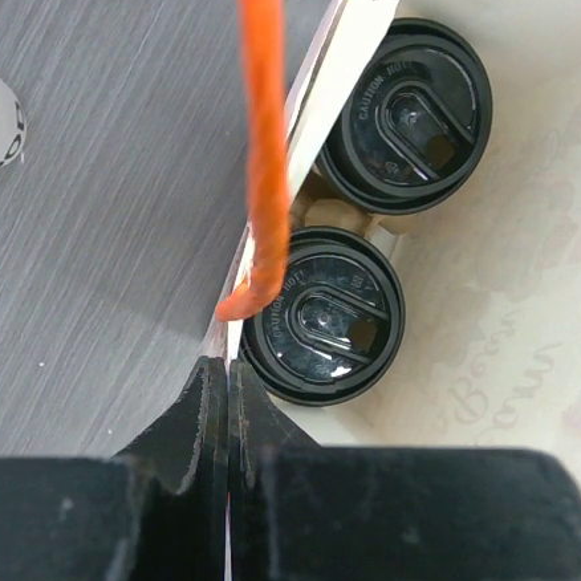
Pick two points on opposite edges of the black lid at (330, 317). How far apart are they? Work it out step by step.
True span ≈ 8.4 cm
Edges: (287, 399), (370, 245)
Span in the image = sqrt((370 - 287)^2 + (399 - 245)^2) = 175 px
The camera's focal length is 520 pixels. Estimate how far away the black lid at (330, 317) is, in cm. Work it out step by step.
Distance = focal length * true span / span in the image = 520 * 8.4 / 175 = 25.0 cm
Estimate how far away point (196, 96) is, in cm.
36.7
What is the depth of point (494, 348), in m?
0.245
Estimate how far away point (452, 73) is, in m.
0.237
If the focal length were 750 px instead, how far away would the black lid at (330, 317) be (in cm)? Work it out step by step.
Distance = focal length * true span / span in the image = 750 * 8.4 / 175 = 36.0 cm
